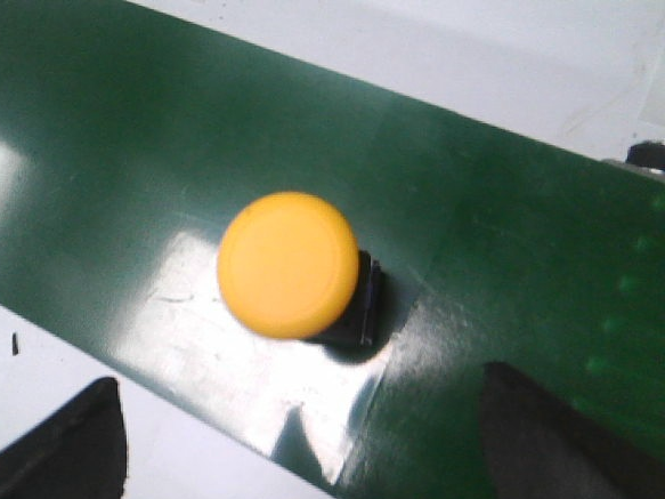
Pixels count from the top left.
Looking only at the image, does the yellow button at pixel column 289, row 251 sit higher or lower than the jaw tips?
higher

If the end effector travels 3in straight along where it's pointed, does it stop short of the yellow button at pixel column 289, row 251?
no

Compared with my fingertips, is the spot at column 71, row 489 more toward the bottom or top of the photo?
bottom

